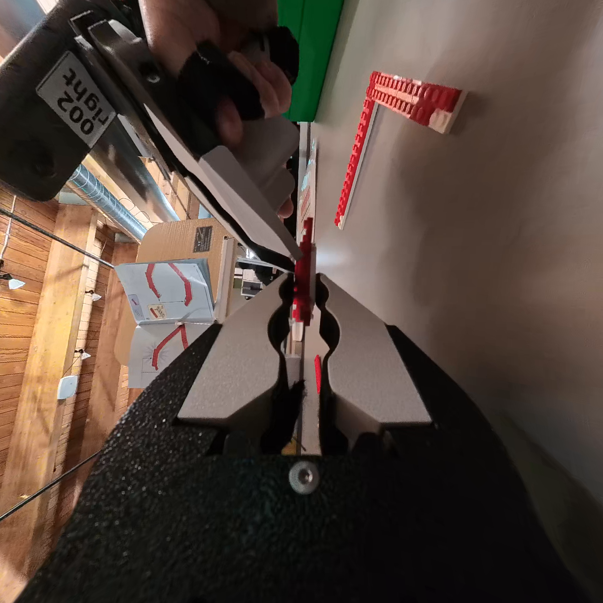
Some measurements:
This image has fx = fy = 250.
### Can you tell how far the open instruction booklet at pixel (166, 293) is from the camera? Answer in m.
About 0.483 meters from the camera.

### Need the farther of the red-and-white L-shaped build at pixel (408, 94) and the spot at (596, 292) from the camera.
The red-and-white L-shaped build at pixel (408, 94), by depth.

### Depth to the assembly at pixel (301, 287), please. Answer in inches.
Somewhere near 5.3 inches.

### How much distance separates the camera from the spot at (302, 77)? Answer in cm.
41.7 centimeters, roughly.

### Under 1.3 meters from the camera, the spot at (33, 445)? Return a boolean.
False

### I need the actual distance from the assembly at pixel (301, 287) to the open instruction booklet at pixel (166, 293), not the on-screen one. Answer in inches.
Somewhere around 17.1 inches.

